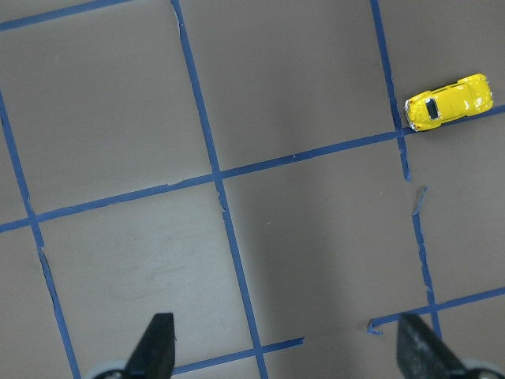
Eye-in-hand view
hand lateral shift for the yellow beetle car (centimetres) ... right 24.0
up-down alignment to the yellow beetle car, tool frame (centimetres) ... up 13.6
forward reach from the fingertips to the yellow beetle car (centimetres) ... 29.7
